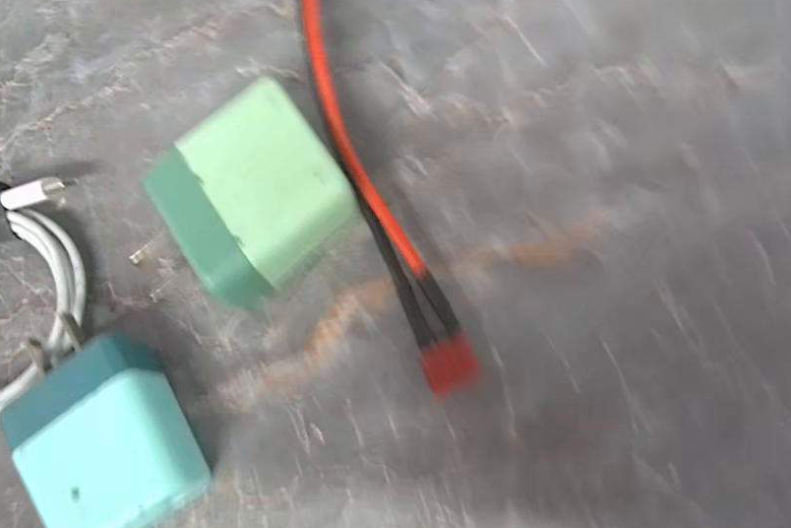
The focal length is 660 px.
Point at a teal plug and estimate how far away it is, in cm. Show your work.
Position in the image: (109, 460)
Edge pixels: (24, 483), (180, 408)
Span in the image = sqrt((180 - 24)^2 + (483 - 408)^2) = 173 px
Actual span: about 4.5 cm
Distance from the camera = focal length * actual span / span in the image = 660 * 4.5 / 173 = 17.2 cm
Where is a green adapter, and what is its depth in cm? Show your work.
Position in the image: (253, 197)
Edge pixels: (181, 250), (324, 144)
Span in the image = sqrt((324 - 181)^2 + (250 - 144)^2) = 178 px
Actual span: about 4.6 cm
Distance from the camera = focal length * actual span / span in the image = 660 * 4.6 / 178 = 17.1 cm
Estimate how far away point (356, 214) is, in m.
0.189
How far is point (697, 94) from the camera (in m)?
0.177
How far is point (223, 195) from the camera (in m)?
0.174
